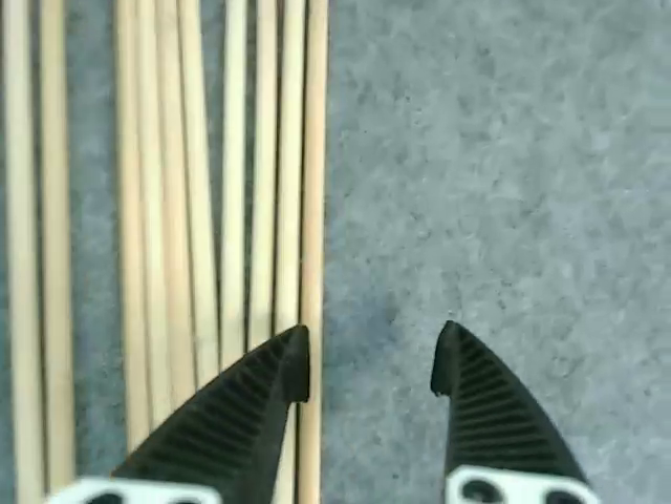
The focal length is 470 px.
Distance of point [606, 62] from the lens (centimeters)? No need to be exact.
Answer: ~18 cm
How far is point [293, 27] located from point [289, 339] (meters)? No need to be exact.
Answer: ~0.10 m
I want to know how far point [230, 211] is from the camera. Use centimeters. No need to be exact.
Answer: ~15 cm
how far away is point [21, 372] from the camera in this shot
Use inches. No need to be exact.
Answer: ~5 in
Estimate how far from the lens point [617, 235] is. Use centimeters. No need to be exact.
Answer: ~17 cm
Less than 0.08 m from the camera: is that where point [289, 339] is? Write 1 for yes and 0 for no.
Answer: 0
